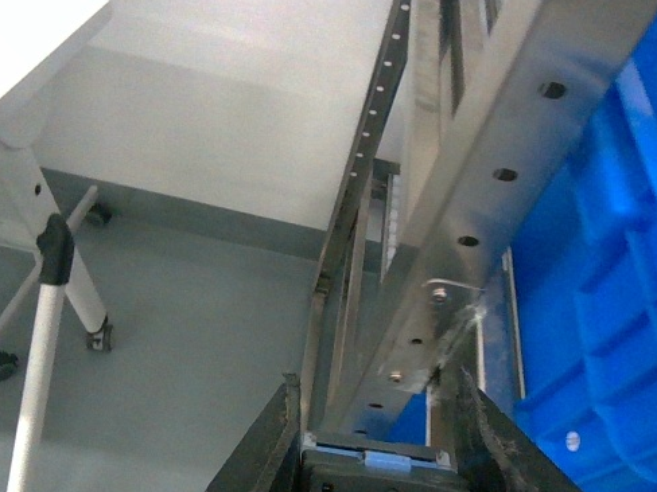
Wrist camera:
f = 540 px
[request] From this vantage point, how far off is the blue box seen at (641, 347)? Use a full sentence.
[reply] The camera is separated from the blue box seen at (641, 347) by 23.7cm.
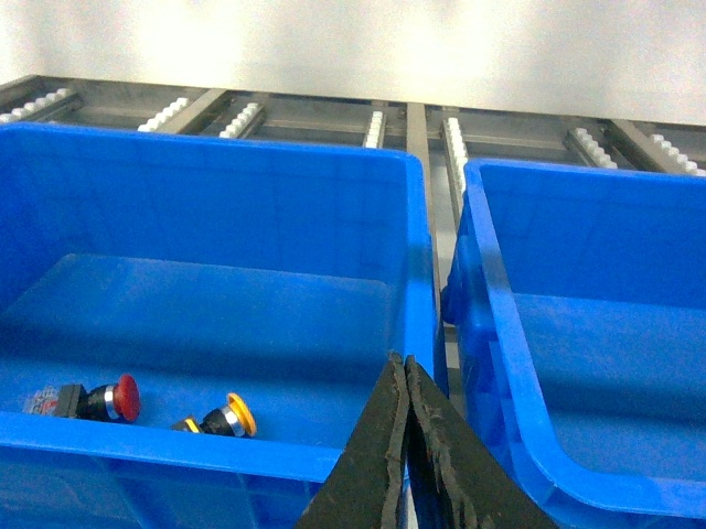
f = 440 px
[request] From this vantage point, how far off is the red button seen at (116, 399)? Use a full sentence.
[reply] The camera is separated from the red button seen at (116, 399) by 35.2cm.
